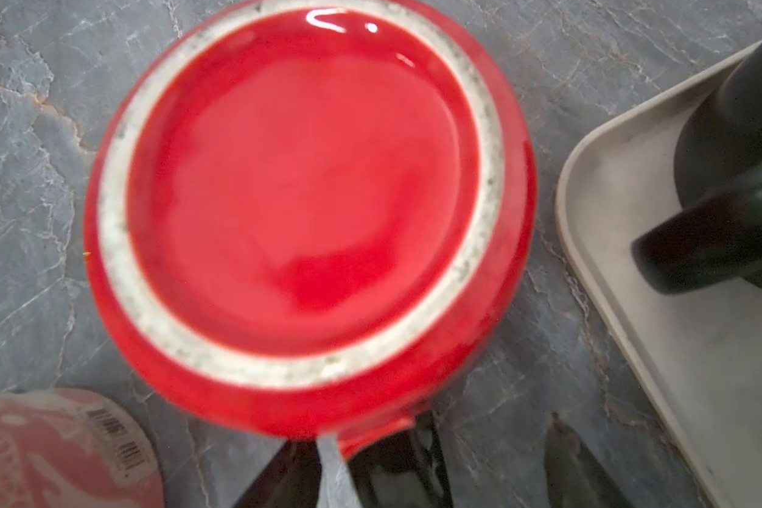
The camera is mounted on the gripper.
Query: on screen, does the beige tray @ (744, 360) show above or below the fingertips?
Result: Above
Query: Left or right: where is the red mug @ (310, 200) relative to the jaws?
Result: Left
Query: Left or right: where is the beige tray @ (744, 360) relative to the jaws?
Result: Right
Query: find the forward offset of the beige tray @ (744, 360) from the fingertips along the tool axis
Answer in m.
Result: About 0.038m
